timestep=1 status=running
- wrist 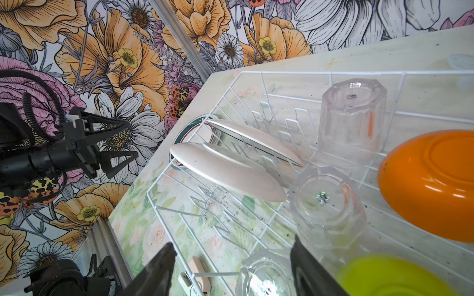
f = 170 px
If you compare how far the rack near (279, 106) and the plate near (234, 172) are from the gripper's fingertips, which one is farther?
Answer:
rack
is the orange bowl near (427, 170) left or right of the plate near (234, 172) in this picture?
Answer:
right
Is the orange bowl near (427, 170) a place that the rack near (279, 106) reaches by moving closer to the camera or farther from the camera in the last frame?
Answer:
closer
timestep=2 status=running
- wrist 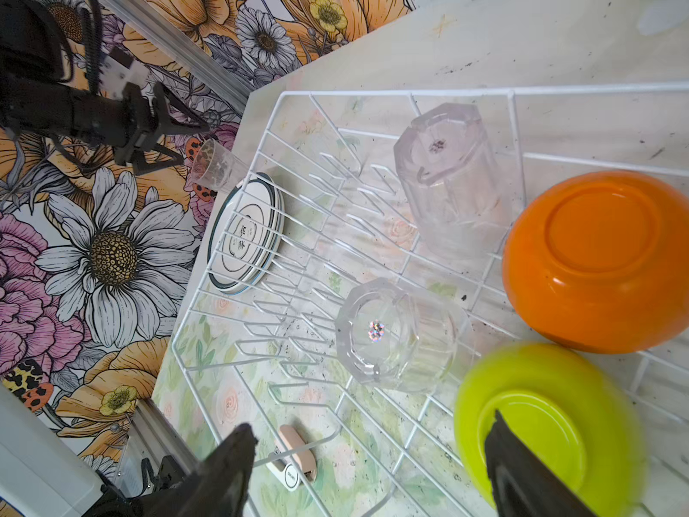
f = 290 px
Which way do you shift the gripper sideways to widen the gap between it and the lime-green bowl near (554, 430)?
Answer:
left
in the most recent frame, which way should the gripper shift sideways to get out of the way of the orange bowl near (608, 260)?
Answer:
left
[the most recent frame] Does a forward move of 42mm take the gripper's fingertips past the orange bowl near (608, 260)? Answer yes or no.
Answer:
no
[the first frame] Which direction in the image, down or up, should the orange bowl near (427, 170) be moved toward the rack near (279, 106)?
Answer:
up
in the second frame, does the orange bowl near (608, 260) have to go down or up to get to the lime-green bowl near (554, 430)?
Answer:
down
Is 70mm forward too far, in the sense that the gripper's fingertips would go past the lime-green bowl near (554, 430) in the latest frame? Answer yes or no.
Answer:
yes
